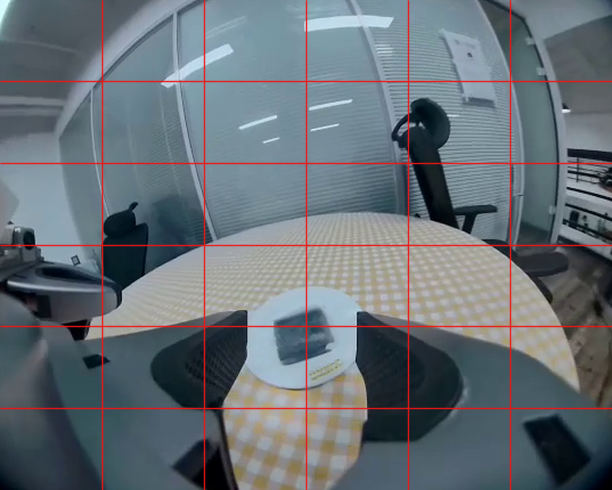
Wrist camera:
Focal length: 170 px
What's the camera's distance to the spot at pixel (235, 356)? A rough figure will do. 3 inches
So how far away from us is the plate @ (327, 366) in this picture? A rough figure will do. 6 inches
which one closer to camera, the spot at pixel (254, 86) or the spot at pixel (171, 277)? the spot at pixel (171, 277)
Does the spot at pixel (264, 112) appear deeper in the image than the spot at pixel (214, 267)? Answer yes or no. yes
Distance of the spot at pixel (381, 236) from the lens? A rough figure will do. 16 inches
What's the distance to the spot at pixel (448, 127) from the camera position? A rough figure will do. 13 inches
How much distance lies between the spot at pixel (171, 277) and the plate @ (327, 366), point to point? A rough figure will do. 20 inches
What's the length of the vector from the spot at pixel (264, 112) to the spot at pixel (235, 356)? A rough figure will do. 38 inches
